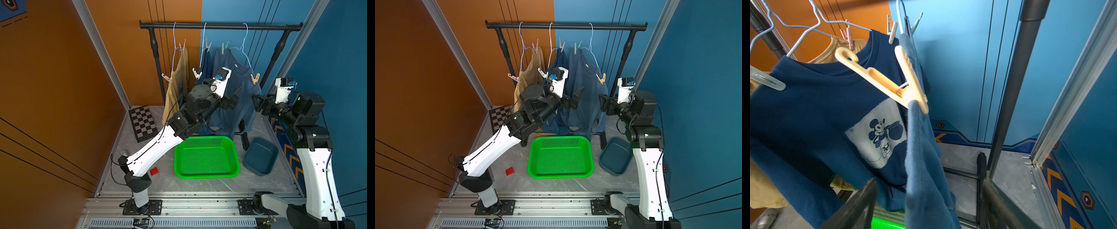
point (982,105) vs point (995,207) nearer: point (995,207)
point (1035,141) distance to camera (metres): 0.59
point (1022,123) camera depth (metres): 0.56
